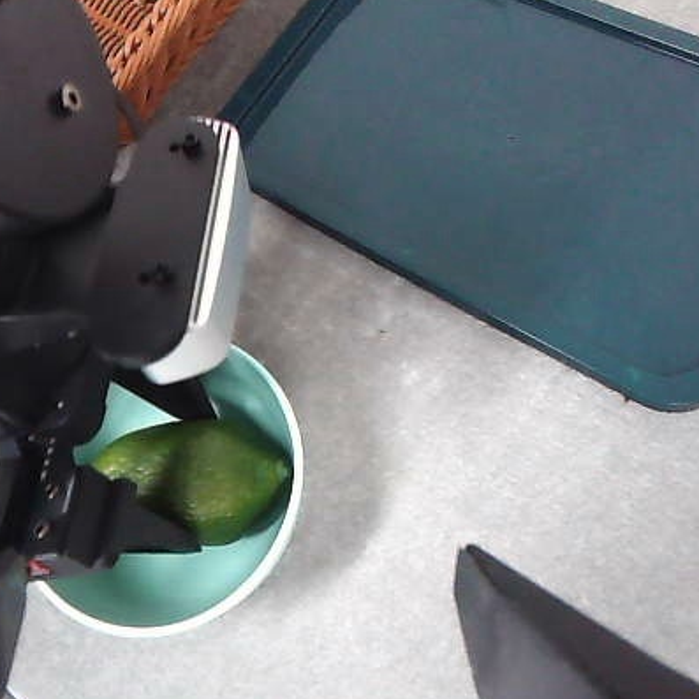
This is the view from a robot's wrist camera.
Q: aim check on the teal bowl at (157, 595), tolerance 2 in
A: No.
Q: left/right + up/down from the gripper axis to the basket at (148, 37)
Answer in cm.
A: Left 4.3 cm; up 8.8 cm.
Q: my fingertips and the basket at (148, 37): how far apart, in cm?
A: ~32.1 cm.
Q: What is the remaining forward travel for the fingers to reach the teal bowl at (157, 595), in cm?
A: ~16.3 cm.
